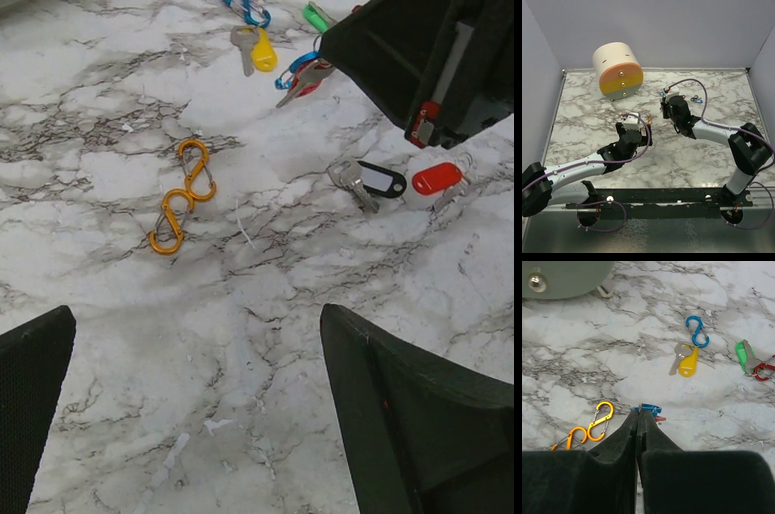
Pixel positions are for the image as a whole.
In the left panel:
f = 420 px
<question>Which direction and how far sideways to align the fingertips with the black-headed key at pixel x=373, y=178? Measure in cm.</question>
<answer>13.2 centimeters right</answer>
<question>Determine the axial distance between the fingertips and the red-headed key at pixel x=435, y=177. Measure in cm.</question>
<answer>About 20.0 centimeters</answer>
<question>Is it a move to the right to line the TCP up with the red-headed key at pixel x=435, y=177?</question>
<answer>Yes</answer>
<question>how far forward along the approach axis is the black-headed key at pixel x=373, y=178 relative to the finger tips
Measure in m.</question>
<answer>About 0.182 meters</answer>
